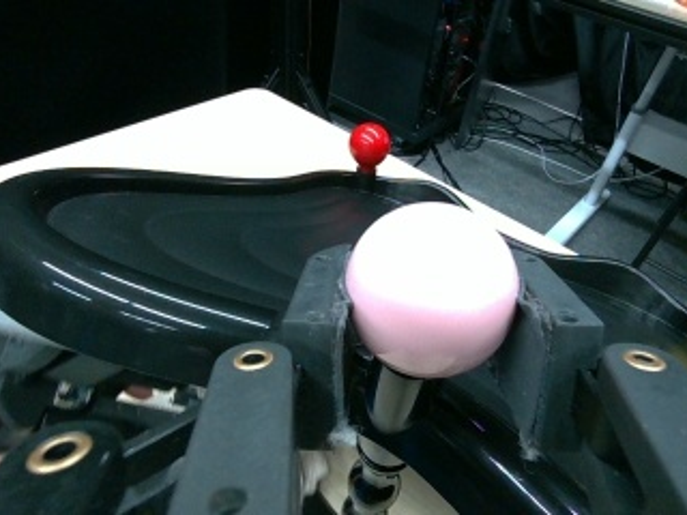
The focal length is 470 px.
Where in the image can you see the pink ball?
(432, 288)

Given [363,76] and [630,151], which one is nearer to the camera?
[630,151]

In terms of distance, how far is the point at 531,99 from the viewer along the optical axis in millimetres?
2099

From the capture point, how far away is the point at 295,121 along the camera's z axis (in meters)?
0.643

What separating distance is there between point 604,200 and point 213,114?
153.5 centimetres

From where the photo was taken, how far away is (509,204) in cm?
163.1

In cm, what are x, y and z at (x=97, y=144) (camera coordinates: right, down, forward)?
(-28.1, -13.0, 55.9)

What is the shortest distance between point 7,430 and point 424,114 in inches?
67.52

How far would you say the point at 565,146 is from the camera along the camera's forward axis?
196.1 centimetres

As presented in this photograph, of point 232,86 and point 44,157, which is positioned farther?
point 232,86

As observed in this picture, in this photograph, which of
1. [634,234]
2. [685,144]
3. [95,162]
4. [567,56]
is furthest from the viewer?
[567,56]

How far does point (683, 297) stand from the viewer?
135.1 cm

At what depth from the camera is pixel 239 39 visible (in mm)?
1597

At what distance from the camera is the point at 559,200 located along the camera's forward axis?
167.8 centimetres

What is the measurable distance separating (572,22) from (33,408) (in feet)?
7.015

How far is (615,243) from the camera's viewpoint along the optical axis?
151.9cm

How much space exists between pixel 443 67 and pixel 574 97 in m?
0.685

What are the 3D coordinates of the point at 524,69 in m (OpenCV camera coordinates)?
(0.821, -0.850, 2.040)
